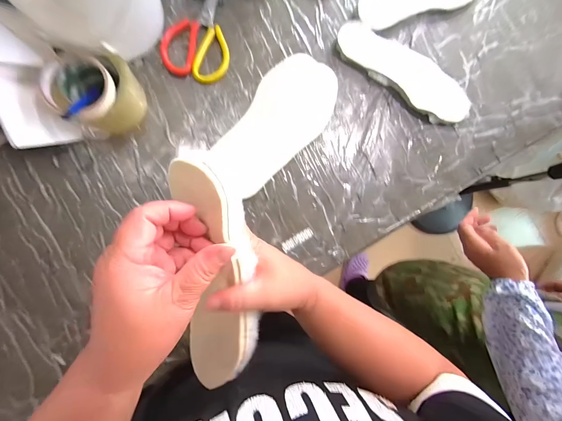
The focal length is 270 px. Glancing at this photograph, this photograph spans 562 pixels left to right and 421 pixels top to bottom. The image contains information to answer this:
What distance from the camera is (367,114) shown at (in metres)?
0.494

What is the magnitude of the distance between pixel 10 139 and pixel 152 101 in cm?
18.8

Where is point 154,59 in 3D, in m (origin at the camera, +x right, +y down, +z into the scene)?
(-0.207, -0.247, 0.443)

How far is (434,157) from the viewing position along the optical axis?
506 millimetres

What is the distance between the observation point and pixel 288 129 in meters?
0.472

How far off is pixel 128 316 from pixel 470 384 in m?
0.330

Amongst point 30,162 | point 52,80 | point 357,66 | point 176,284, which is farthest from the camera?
point 357,66

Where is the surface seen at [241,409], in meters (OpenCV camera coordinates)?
(-0.032, 0.163, 0.222)

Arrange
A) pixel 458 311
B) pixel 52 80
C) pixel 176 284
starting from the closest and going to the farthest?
pixel 176 284 → pixel 52 80 → pixel 458 311

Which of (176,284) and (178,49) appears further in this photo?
(178,49)

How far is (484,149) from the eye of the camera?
513 millimetres

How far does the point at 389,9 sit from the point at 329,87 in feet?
0.636

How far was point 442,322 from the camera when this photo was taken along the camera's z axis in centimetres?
57.6

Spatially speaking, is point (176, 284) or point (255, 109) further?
point (255, 109)

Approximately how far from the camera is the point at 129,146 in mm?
430

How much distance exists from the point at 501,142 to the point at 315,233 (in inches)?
16.25

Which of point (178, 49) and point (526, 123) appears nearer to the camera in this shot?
point (178, 49)

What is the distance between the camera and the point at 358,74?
1.627ft

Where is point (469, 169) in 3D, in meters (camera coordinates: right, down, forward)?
(0.359, -0.079, 0.516)

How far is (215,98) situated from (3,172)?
1.090 ft

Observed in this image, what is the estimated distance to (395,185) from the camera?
1.605 feet

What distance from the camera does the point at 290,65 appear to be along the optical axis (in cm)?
47.6

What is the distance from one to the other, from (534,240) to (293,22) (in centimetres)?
190.6
